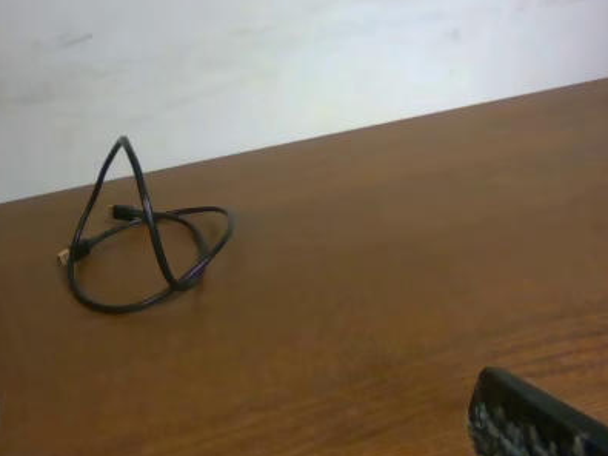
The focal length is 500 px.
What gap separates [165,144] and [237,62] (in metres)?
0.13

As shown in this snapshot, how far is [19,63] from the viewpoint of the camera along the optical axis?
50.3 cm

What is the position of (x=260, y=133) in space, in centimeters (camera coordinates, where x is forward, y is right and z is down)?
(62.7, -5.6, -12.0)

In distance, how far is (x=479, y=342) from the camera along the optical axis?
1.101ft

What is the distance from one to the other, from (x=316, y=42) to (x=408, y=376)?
0.42 metres

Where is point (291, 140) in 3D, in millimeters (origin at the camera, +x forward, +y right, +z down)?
(645, -18, -112)

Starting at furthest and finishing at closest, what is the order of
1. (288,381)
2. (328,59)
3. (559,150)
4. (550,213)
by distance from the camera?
(328,59) > (559,150) > (550,213) > (288,381)

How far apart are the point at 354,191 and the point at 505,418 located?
0.43m

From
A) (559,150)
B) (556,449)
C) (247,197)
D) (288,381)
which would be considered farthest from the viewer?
(559,150)

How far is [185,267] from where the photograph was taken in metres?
0.43

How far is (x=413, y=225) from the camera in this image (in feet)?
1.50

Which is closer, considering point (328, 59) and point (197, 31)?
point (197, 31)

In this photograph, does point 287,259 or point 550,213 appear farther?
point 550,213

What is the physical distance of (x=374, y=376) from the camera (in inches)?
12.44

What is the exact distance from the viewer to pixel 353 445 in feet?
0.91

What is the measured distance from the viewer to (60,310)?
385 mm

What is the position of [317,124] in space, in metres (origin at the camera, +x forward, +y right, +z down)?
(0.645, 0.015, -0.133)

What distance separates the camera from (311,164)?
0.58 m

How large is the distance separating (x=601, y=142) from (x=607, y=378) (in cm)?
34.7

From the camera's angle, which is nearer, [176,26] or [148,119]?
[176,26]

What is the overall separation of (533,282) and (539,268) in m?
0.02

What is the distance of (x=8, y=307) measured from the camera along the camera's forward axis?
1.289ft

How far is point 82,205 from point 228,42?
0.822 ft
